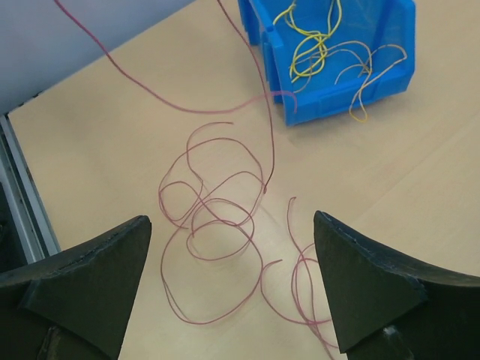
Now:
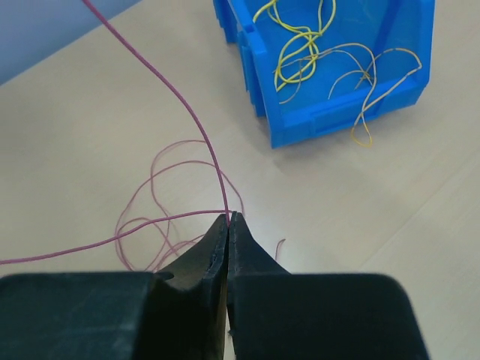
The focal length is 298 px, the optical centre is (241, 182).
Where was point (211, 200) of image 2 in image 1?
[235, 168]
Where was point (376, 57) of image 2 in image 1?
[372, 52]
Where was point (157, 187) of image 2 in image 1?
[191, 158]
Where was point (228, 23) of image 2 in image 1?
[251, 29]
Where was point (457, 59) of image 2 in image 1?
[445, 56]
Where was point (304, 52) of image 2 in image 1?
[315, 51]
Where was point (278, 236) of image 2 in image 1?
[290, 195]
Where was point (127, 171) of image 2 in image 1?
[167, 146]
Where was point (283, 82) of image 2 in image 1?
[297, 75]
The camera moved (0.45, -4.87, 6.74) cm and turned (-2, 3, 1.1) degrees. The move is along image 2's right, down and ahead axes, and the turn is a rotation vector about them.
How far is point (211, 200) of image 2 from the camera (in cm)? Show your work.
Match in image 1: (235, 168)
Lens distortion: small
Without the rotation = (235, 168) rotated by (2, -3, -1.1) degrees = (219, 158)
Disparity in y = 158 - 200 = -42 px
Pixels from centre = 158 - 182 = -24 px
Depth = (focal length * move down - pixels from centre * move ahead) / disparity = (298 * (-4.87) - (-24) * 6.74) / (-42) = (-1451.26 - (-161.76)) / (-42) = -1289.5 / (-42) = 30.7 cm
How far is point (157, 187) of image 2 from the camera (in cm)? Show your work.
Match in image 1: (191, 158)
Lens distortion: small
Without the rotation = (191, 158) rotated by (2, -3, -1.1) degrees = (174, 148)
Disparity in y = 148 - 187 = -39 px
Pixels from centre = 148 - 182 = -34 px
Depth = (focal length * move down - pixels from centre * move ahead) / disparity = (298 * (-4.87) - (-34) * 6.74) / (-39) = (-1451.26 - (-229.16)) / (-39) = -1222.1 / (-39) = 31.3 cm
